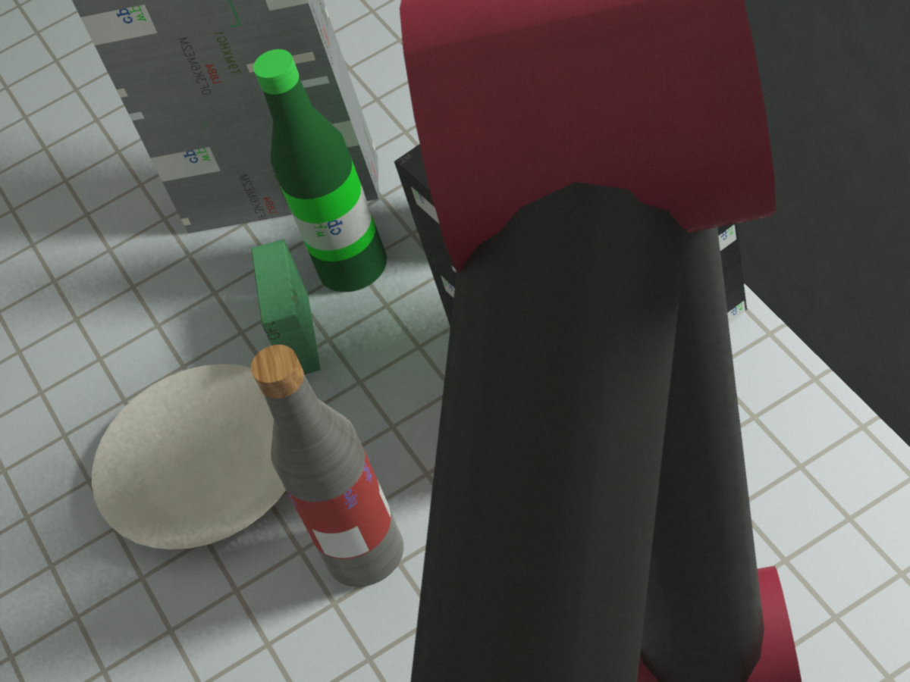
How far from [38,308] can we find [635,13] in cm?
107.4

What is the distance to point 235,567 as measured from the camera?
127.5 centimetres

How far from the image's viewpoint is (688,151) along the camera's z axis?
1.640ft

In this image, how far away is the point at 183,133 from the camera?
1409mm

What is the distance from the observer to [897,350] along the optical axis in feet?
6.091

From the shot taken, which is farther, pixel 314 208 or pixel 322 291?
pixel 322 291

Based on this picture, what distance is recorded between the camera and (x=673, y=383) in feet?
2.080

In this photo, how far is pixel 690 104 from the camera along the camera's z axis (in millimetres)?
494

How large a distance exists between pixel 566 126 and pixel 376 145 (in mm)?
1036

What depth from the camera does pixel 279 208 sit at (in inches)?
58.38

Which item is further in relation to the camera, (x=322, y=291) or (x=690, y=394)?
(x=322, y=291)

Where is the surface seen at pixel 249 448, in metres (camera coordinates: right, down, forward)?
(-0.160, 0.084, 1.337)

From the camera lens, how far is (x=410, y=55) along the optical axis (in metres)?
0.505

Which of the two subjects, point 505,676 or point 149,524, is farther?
point 149,524

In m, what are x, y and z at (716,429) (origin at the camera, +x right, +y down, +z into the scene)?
(0.105, 0.035, 0.687)

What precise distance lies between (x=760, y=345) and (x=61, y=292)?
0.608m

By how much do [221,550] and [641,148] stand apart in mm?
848
